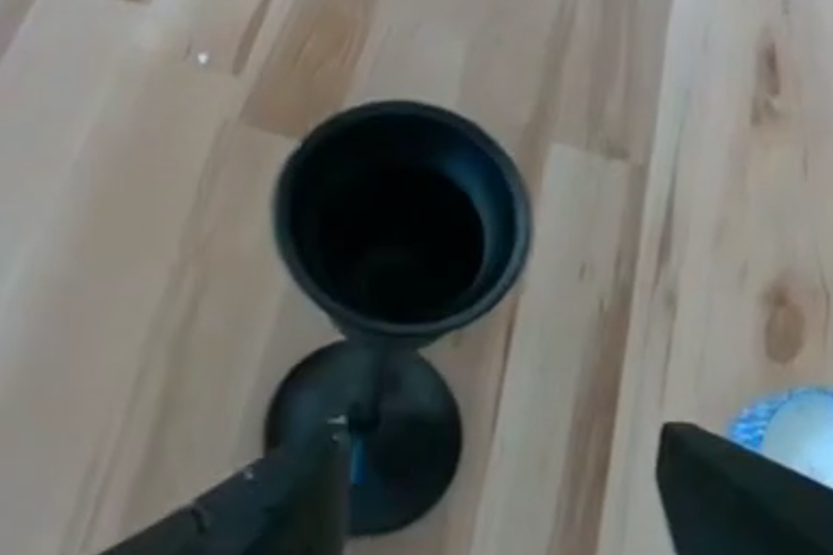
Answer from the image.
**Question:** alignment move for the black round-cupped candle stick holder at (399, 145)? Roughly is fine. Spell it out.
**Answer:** left: two centimetres, up: five centimetres

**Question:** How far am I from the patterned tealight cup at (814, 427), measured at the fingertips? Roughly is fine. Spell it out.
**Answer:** eighteen centimetres

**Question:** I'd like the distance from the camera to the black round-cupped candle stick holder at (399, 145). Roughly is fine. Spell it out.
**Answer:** nine centimetres

